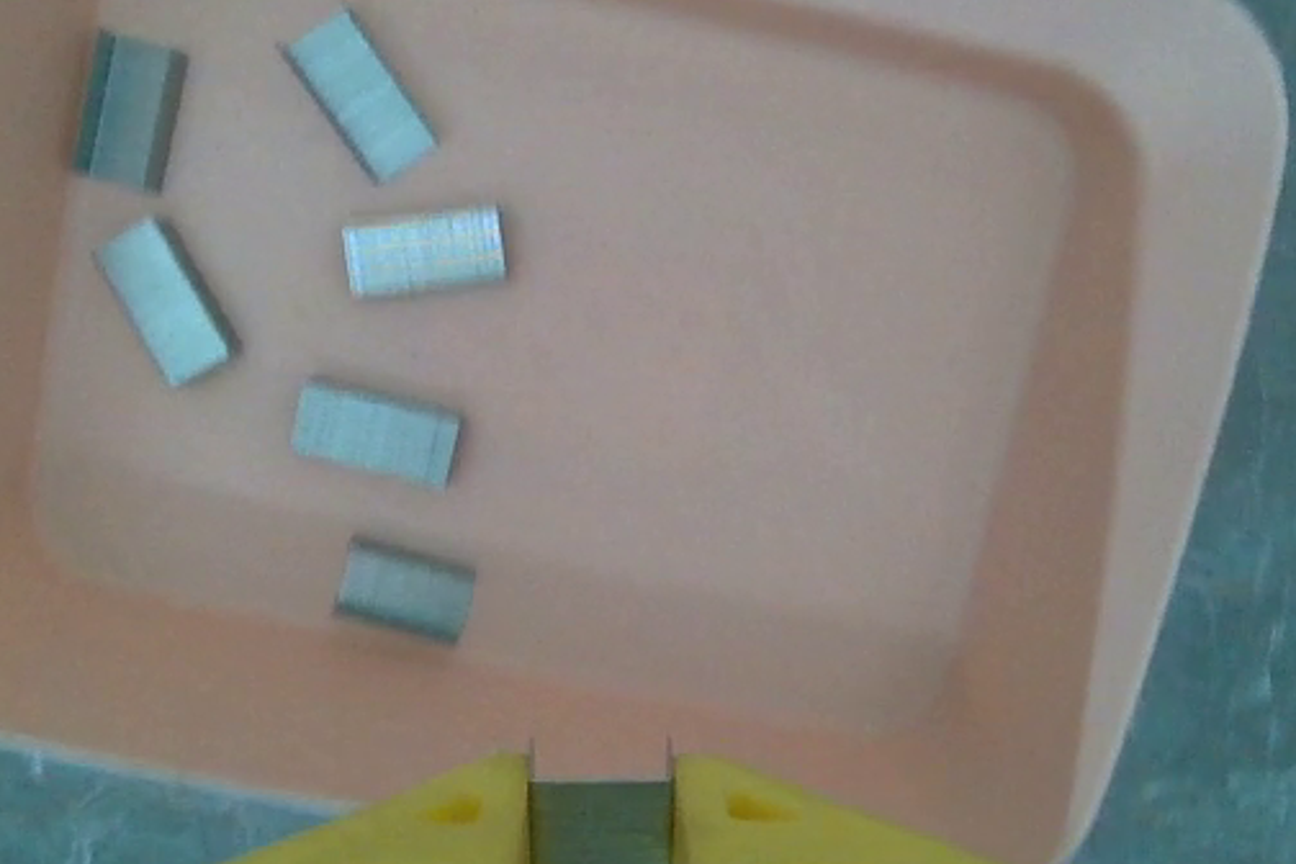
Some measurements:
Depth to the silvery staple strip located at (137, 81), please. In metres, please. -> Around 0.165 m.
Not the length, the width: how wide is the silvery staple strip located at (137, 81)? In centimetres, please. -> Close to 1.6 cm.
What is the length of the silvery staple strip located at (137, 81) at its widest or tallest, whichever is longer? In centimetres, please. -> Estimated 2.3 cm.
